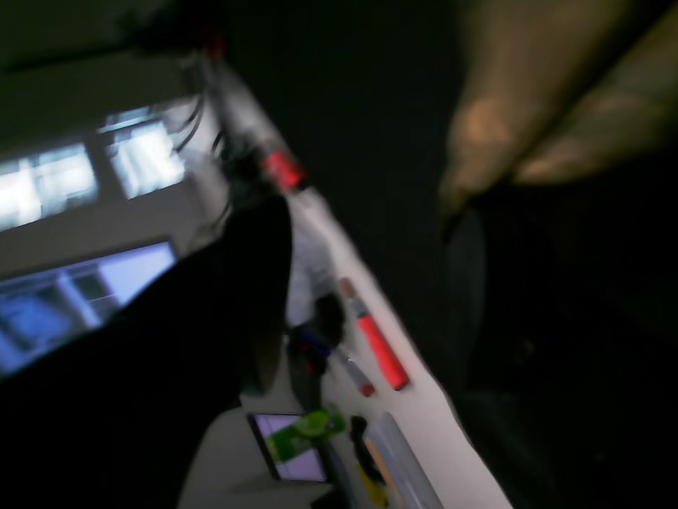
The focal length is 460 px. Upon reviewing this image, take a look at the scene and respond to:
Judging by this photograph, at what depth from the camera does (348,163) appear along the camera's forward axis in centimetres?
36.4

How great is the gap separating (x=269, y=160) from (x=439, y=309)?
0.344 m

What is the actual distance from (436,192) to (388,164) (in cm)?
5.2

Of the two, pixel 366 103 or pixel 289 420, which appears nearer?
pixel 366 103

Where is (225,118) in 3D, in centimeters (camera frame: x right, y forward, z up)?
(-16.9, 72.1, 20.5)

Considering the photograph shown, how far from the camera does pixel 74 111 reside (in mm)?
725

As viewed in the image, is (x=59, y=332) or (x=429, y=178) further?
(x=59, y=332)

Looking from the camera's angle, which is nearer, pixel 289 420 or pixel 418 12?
pixel 418 12

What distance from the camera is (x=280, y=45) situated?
394mm

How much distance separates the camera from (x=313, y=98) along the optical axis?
14.80 inches

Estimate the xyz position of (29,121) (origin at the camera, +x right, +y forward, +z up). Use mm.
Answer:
(-443, 711, 191)

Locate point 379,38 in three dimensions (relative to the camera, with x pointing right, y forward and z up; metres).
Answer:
(0.023, 0.258, 0.119)

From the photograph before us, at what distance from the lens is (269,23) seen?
1.308ft

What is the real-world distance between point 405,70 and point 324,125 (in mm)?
140

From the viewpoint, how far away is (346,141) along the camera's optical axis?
0.355m

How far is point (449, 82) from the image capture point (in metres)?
0.217

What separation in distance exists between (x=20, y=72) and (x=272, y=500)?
150.7 centimetres

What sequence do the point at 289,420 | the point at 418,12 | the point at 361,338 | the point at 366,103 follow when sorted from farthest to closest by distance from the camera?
the point at 289,420 > the point at 361,338 > the point at 366,103 > the point at 418,12

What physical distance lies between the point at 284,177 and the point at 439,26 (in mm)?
328

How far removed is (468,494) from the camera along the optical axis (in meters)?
0.432

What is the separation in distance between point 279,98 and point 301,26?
11.2 centimetres

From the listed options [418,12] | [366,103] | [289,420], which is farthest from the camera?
[289,420]

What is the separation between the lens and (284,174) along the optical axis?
51.2 centimetres
